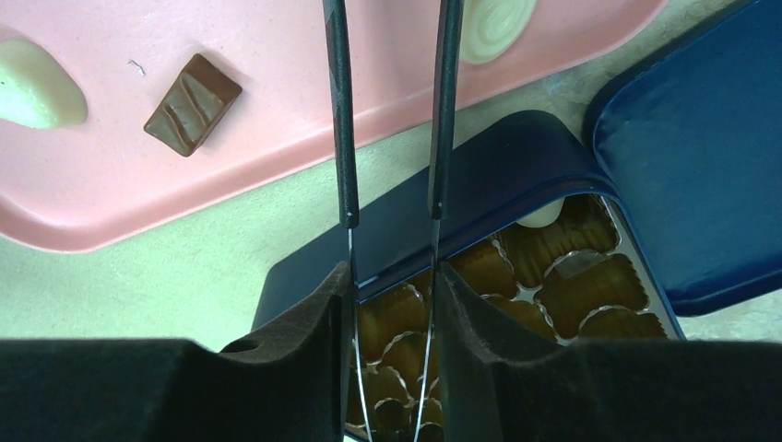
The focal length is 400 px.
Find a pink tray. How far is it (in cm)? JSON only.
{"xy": [96, 183], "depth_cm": 18.4}
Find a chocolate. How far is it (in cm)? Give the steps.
Location: (199, 98)
Opposite edges: (165, 143), (219, 71)
Span in pixels = √((219 − 165)² + (143 − 71)²) = 90 px
True span ≈ 3.5 cm
Distance = focal length × true span ÷ span in pixels = 400 × 3.5 ÷ 90 = 15.6 cm
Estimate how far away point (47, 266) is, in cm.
21.9
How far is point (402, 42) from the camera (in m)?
0.15
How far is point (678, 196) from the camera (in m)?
0.20
